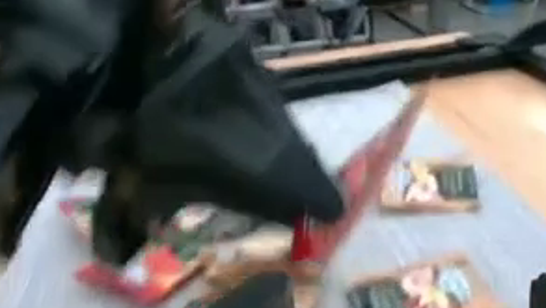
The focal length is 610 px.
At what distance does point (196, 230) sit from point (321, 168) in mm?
223

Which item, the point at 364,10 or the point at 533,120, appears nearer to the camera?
the point at 533,120

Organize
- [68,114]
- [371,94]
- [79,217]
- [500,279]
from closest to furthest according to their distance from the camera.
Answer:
[68,114] → [500,279] → [79,217] → [371,94]

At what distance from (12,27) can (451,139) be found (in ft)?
1.292

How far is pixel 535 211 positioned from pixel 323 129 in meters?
0.234

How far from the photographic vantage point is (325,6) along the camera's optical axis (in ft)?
7.436

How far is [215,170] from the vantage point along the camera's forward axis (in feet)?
0.703

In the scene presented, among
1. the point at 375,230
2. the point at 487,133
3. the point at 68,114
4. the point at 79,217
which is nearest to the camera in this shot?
the point at 68,114

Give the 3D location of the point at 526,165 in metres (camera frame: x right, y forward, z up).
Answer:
(0.203, 0.460, -0.009)

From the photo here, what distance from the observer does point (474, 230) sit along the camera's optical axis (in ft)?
1.262

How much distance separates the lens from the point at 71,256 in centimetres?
43.3

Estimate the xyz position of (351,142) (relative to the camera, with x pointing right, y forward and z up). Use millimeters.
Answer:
(72, 542, 10)

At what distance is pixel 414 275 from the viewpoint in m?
0.345

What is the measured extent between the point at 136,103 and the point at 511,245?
0.258 meters

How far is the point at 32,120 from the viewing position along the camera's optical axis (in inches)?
7.93

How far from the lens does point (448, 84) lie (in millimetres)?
657

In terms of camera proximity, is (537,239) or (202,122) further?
(537,239)

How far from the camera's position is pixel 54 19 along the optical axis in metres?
0.217

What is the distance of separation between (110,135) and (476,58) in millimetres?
549

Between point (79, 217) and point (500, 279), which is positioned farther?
point (79, 217)

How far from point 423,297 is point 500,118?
0.951 ft

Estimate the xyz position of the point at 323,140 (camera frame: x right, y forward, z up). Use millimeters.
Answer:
(48, 555, 12)

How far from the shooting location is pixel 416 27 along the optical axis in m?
2.829
